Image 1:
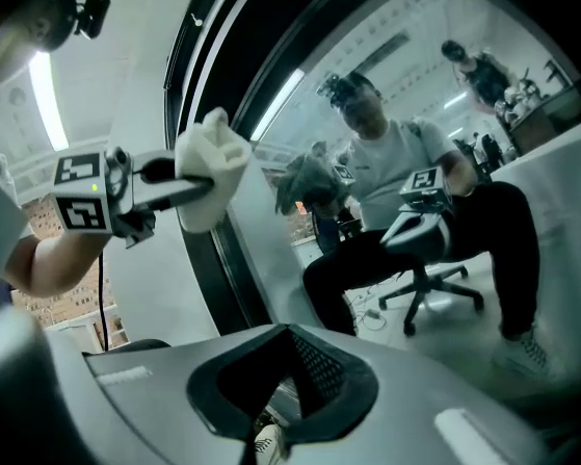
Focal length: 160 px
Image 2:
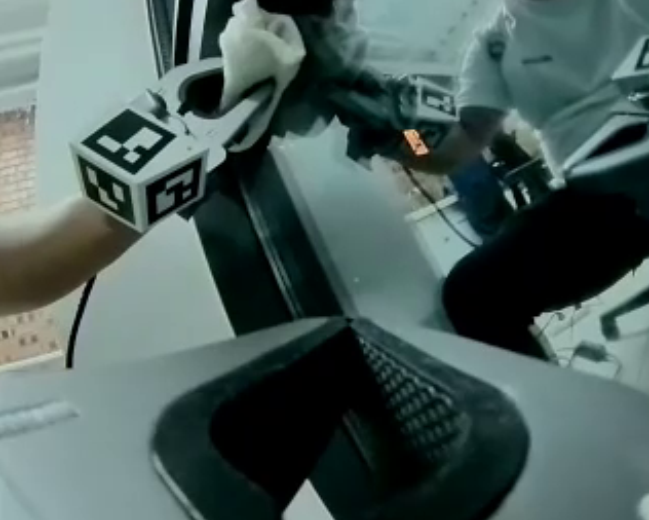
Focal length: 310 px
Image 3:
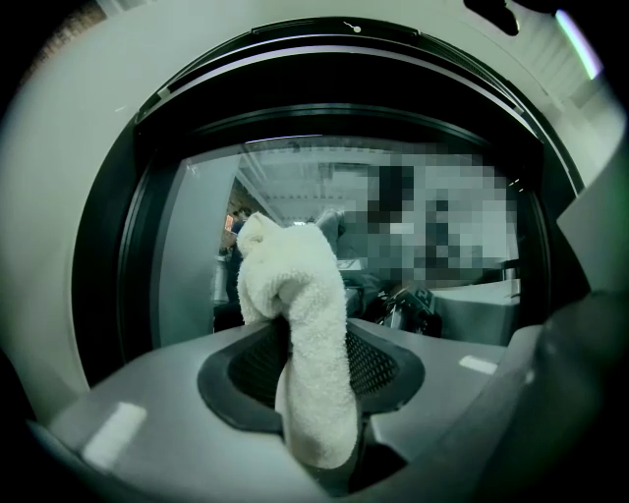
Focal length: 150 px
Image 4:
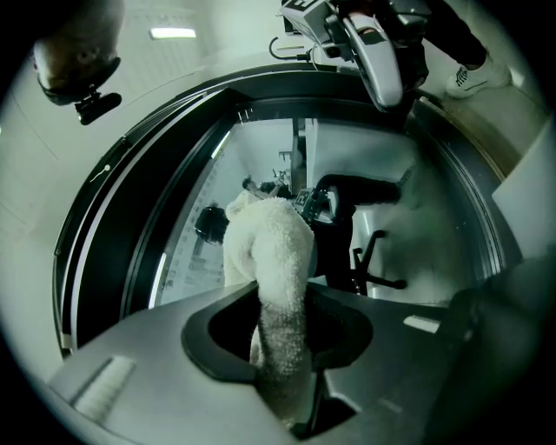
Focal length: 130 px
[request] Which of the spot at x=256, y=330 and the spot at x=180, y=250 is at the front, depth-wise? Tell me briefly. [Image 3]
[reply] the spot at x=256, y=330
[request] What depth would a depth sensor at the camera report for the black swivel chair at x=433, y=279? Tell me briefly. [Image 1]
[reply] 664 millimetres, roughly.
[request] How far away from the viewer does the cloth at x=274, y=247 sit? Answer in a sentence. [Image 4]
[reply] It's roughly 79 millimetres from the lens.
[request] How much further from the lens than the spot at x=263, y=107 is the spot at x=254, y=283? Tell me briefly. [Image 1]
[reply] Just about 264 millimetres.
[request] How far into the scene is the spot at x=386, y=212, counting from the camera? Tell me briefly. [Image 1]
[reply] About 522 millimetres from the camera.
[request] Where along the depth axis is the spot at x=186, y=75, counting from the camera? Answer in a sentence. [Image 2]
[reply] The camera is 259 millimetres from the spot at x=186, y=75.
